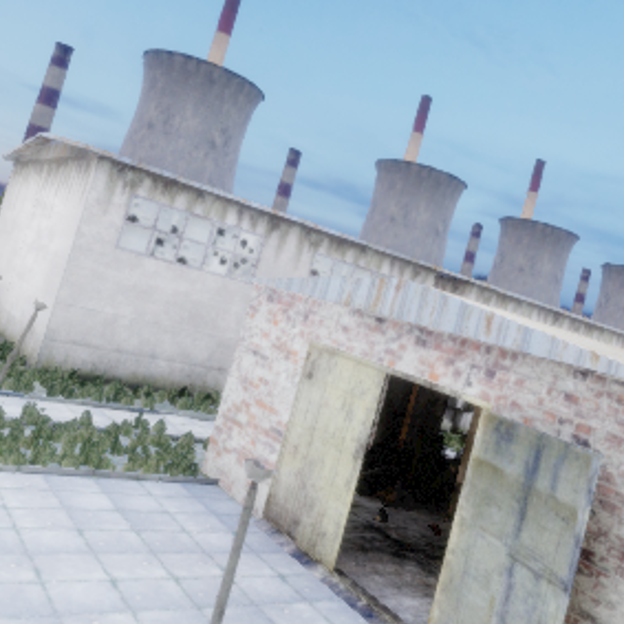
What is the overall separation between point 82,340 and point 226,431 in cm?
1046

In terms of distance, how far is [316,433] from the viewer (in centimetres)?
1507

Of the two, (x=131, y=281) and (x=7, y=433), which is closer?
(x=7, y=433)

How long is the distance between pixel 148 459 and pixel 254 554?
4610 millimetres

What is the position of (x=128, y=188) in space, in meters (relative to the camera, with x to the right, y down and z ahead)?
(-6.39, -4.56, 26.71)

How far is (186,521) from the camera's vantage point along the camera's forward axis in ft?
49.5

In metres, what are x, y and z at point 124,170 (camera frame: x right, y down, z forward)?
(-6.51, -5.16, 26.53)

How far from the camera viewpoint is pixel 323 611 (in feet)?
39.9

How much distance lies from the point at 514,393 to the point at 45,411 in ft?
49.5

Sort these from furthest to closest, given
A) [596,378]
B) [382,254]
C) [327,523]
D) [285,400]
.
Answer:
1. [382,254]
2. [285,400]
3. [327,523]
4. [596,378]

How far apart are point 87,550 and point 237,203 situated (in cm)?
1817

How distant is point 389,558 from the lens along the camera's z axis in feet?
49.7

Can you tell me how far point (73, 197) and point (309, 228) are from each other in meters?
9.18

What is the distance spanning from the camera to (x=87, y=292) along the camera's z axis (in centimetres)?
2662

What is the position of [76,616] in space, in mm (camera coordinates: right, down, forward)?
(-3064, 4075, 10452)

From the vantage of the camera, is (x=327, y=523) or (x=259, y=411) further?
(x=259, y=411)

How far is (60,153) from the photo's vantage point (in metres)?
31.4

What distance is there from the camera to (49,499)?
14.7 m

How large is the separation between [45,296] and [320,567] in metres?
17.5

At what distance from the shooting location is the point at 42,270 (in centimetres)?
2873

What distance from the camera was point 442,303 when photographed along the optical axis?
12.3m

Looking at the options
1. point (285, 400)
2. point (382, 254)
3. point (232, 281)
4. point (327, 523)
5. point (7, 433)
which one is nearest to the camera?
point (327, 523)

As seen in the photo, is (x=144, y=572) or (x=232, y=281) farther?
(x=232, y=281)
